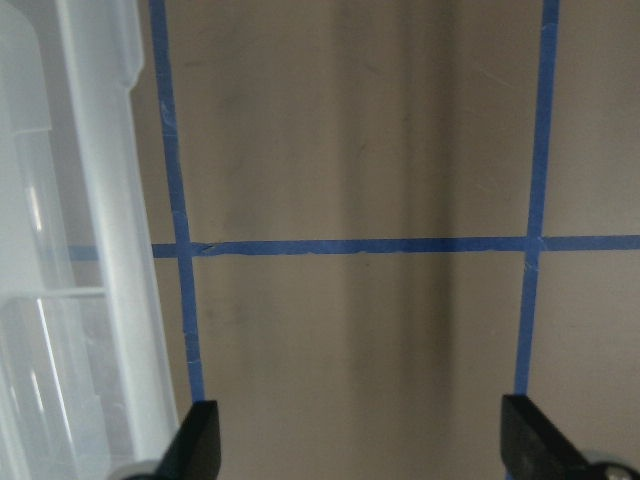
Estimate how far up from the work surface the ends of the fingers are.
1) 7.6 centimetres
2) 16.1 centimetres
2
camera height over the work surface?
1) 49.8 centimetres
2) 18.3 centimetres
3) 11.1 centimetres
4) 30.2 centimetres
4
